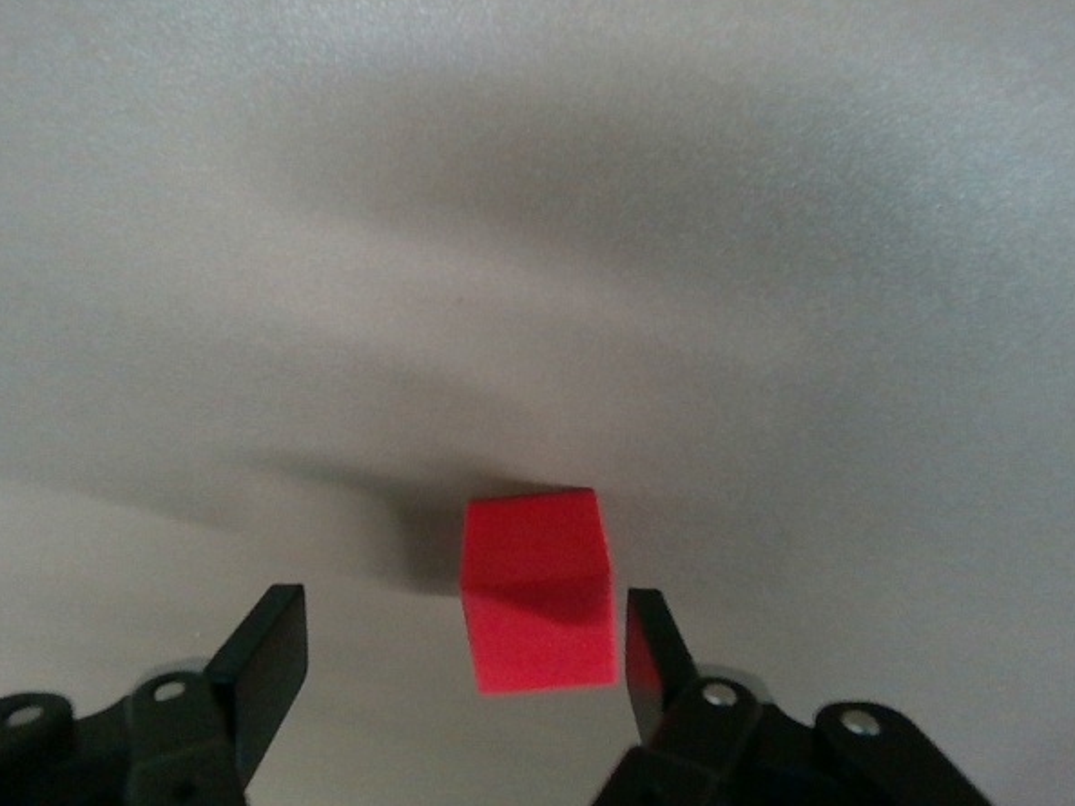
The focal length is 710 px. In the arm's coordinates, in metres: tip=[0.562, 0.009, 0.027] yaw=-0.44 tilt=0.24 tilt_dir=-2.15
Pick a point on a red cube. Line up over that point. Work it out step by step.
Red cube: at (541, 591)
Spot straight below the gripper: (465, 644)
Error right in the image ≈ 0.018 m
Error up in the image ≈ 0.020 m
Image right, in the arm's axes = (cos(yaw), sin(yaw)) = (cos(-0.44), sin(-0.44)) = (0.905, -0.426)
Image up, in the arm's axes = (-sin(yaw), cos(yaw)) = (0.426, 0.905)
Move = error right * image right + error up * image up = 0.018 * (0.905, -0.426) + 0.020 * (0.426, 0.905) = (0.025, 0.010) m
Goal = tip + move = (0.562, 0.009) + (0.025, 0.010) = (0.587, 0.019) m
Length of the move = sqrt(0.025^2 + 0.010^2) = 0.027 m
Lined up to begin with (within 0.02 m)? 0.027 >= 0.02, so no
